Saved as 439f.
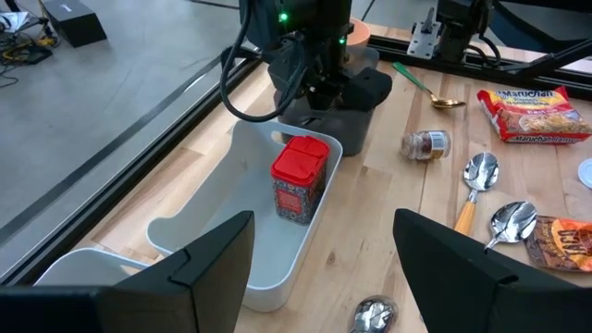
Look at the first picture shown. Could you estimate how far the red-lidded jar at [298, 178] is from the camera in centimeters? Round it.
roughly 30 centimetres
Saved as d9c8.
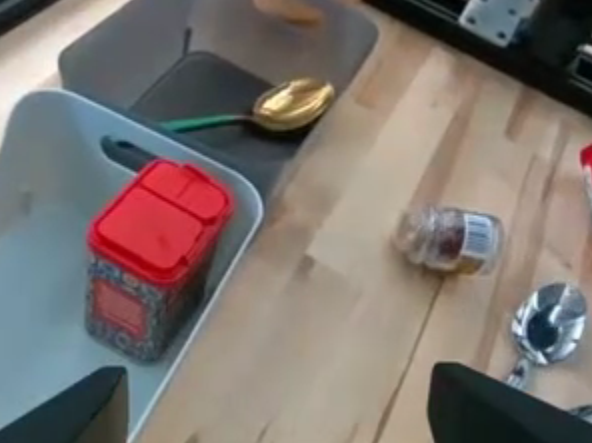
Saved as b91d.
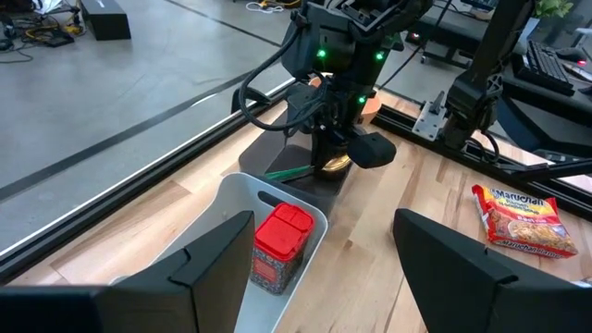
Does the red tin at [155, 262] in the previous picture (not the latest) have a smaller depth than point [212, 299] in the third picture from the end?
no
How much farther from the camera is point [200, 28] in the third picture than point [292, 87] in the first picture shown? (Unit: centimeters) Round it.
303 centimetres
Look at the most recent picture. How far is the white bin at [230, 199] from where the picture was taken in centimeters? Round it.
roughly 38 centimetres
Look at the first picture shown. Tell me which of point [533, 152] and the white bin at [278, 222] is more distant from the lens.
point [533, 152]
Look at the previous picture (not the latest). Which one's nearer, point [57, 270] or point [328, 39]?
point [57, 270]
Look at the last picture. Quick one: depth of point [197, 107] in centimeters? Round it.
roughly 220 centimetres
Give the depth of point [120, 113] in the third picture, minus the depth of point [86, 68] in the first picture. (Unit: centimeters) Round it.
-40 centimetres
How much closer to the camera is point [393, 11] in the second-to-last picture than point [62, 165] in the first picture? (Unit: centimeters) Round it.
104 centimetres
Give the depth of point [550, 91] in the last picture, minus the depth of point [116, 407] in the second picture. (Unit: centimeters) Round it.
79 centimetres
